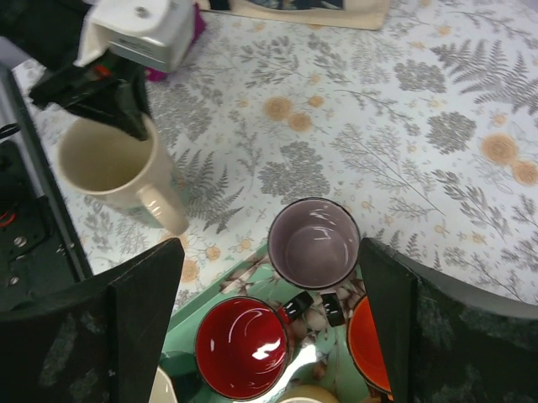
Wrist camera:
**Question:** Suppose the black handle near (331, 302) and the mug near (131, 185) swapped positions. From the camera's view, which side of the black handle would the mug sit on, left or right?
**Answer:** Right

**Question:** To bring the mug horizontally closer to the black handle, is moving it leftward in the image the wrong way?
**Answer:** Yes

